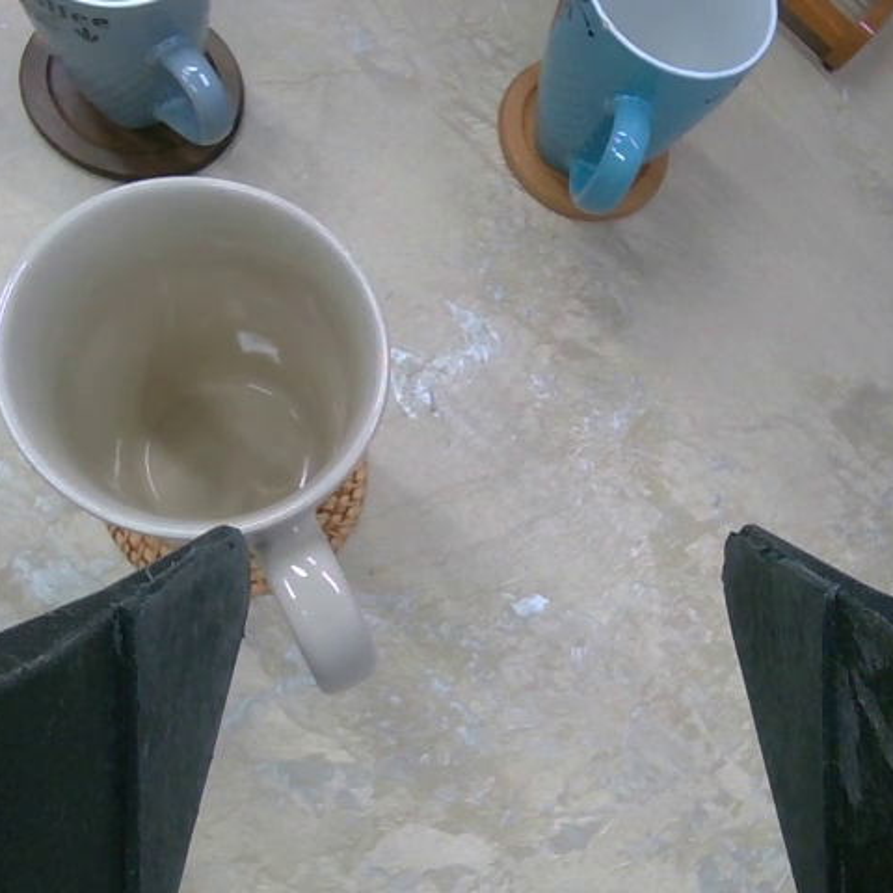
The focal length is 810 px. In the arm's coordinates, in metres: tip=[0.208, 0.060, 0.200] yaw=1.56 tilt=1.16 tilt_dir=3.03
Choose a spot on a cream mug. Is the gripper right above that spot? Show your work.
Cream mug: at (192, 330)
Spot straight below the gripper: (380, 610)
Error right in the picture ≈ -0.073 m
Error up in the picture ≈ 0.083 m
Picture right, in the arm's axes = (cos(yaw), sin(yaw)) = (cos(1.56), sin(1.56)) = (0.011, 1.000)
Picture up, in the arm's axes = (-sin(yaw), cos(yaw)) = (-1.000, 0.011)
Move = error right × picture right + error up × picture up = -0.073 × (0.011, 1.000) + 0.083 × (-1.000, 0.011) = (-0.084, -0.072) m
Target = tip + move = (0.208, 0.060) + (-0.084, -0.072) = (0.124, -0.012) m
Distance to move = √((-0.084)² + (-0.072)²) = 0.111 m
Lined up (within 0.02 m)? 0.111 ≥ 0.02, so no
